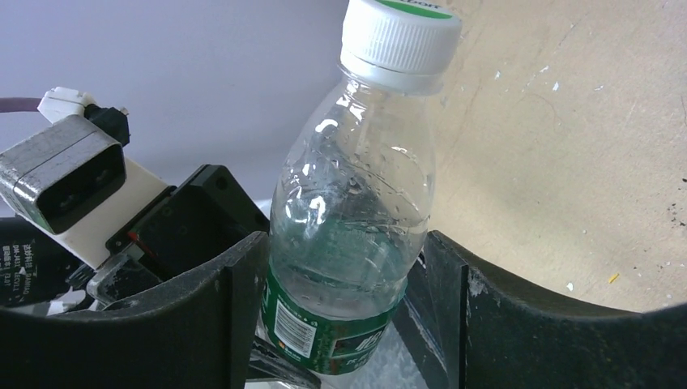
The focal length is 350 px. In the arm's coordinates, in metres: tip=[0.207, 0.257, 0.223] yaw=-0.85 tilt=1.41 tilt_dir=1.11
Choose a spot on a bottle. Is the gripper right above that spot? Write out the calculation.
Bottle: pixel (354, 192)
Spot straight below the gripper: (644, 253)
Offset right in the picture ≈ 0.022 m (measured parallel to the ground, though from here the point appears left of the landing spot)
Offset up in the picture ≈ 0.014 m
Picture right, in the arm's axes = (cos(yaw), sin(yaw)) = (cos(-0.85), sin(-0.85)) = (0.660, -0.751)
Picture up, in the arm's axes = (-sin(yaw), cos(yaw)) = (0.751, 0.660)
Move = offset right × picture right + offset up × picture up = 0.022 × (0.660, -0.751) + 0.014 × (0.751, 0.660) = (0.025, -0.007) m
New position = tip + move = (0.207, 0.257) + (0.025, -0.007) = (0.232, 0.250) m
Length of the move = √(0.025² + (-0.007)²) = 0.026 m
Lined up (within 0.02 m)? 0.026 ≥ 0.02, so no
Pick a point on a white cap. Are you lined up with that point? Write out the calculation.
White cap: pixel (402, 32)
Spot straight below the gripper: (644, 253)
Offset right in the picture ≈ 0.065 m (measured parallel to the ground, though from here the point appears left of the landing spot)
Offset up in the picture ≈ 0.050 m
Picture right, in the arm's axes = (cos(yaw), sin(yaw)) = (cos(-0.85), sin(-0.85)) = (0.660, -0.751)
Picture up, in the arm's axes = (-sin(yaw), cos(yaw)) = (0.751, 0.660)
Move = offset right × picture right + offset up × picture up = 0.065 × (0.660, -0.751) + 0.050 × (0.751, 0.660) = (0.080, -0.016) m
New position = tip + move = (0.207, 0.257) + (0.080, -0.016) = (0.287, 0.241) m
Length of the move = √(0.080² + (-0.016)²) = 0.082 m
Lined up (within 0.02 m)? 0.082 ≥ 0.02, so no
